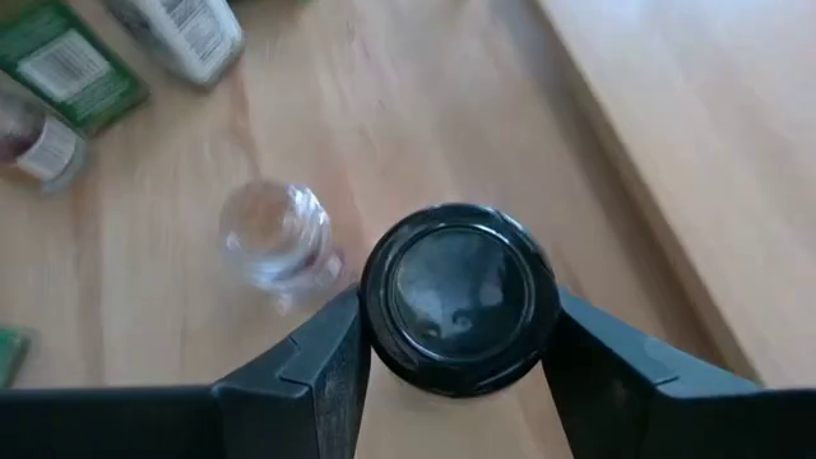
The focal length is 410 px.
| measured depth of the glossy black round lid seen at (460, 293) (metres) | 0.09 |
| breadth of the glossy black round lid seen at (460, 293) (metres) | 0.04 |
